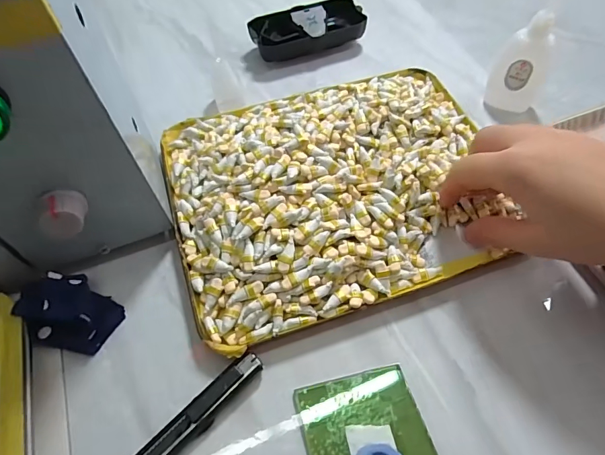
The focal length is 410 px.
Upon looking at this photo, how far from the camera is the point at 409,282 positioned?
10.39 inches

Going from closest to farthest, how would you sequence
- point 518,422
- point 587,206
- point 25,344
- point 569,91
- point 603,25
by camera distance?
point 587,206 → point 518,422 → point 25,344 → point 569,91 → point 603,25

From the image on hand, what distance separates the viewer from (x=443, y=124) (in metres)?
0.313

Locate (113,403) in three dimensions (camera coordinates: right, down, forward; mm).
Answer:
(-109, 102, 241)

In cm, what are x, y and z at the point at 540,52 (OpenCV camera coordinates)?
(18.8, -13.8, 31.1)

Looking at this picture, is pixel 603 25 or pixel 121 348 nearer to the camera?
pixel 121 348

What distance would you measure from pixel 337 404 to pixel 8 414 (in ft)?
0.572

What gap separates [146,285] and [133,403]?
0.075m

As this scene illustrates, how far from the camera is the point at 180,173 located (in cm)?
31.0

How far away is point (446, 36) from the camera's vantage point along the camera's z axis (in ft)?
1.382

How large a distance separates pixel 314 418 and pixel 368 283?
8.6 cm

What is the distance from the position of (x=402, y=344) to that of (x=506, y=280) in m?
0.087

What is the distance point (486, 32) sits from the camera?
0.416 m

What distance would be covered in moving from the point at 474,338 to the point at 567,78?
0.284 m

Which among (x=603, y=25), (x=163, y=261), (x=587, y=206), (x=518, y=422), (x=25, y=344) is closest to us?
(x=587, y=206)

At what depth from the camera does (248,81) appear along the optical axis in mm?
388

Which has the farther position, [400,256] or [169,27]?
[169,27]

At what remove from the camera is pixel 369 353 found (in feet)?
0.816

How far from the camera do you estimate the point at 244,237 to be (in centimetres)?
26.3

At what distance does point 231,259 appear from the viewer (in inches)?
10.51

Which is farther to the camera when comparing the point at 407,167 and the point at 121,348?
the point at 407,167

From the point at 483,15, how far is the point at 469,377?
0.389 m

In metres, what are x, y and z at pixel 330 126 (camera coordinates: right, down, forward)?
(0.021, -0.075, 0.302)
